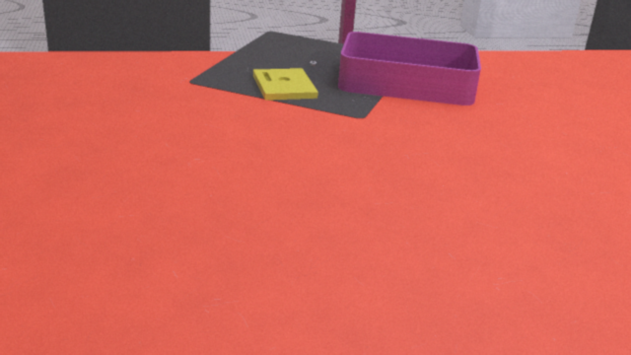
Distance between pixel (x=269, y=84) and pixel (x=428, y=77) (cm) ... 23.2 centimetres
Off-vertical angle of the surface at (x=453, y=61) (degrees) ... 0°
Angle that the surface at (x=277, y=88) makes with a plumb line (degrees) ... 89°
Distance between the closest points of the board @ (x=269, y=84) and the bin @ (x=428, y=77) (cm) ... 4.3 centimetres
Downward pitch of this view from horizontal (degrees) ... 28°
